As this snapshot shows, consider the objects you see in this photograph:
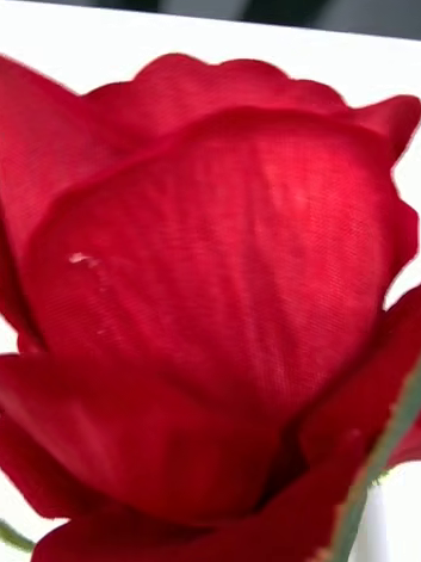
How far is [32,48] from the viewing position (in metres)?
0.25

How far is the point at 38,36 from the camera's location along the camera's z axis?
25.4 centimetres

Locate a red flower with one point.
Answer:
(203,366)

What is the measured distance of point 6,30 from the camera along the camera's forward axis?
0.25 metres

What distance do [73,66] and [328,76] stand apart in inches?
6.03

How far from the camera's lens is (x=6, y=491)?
219mm

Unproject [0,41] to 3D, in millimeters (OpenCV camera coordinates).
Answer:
(-111, -126, 249)

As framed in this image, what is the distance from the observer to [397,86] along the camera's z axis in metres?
0.31

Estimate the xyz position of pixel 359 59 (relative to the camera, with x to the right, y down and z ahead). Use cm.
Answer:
(9.5, -14.2, 30.3)

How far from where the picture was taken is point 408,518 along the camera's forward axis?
0.26 m

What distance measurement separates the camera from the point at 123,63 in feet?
0.86

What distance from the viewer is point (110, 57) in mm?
262

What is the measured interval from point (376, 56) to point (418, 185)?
0.09m
